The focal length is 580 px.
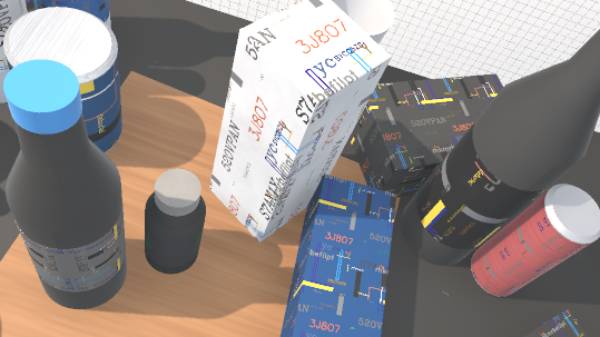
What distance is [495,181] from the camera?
414mm

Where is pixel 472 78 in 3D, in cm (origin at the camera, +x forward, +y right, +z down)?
(58.6, 18.0, -9.4)

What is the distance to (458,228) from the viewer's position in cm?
47.6

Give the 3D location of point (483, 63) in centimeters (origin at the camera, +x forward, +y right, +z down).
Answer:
(83.7, 27.4, -15.6)

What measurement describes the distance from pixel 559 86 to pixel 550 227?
0.125 meters

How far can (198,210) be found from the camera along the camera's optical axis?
416 mm

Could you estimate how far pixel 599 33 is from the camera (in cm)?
33.1

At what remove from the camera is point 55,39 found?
436mm

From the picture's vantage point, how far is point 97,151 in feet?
1.089

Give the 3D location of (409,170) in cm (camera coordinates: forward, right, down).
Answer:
(51.4, 9.9, 0.2)

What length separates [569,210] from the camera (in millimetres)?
432

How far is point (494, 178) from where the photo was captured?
41.3cm

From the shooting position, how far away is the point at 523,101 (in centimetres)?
37.8
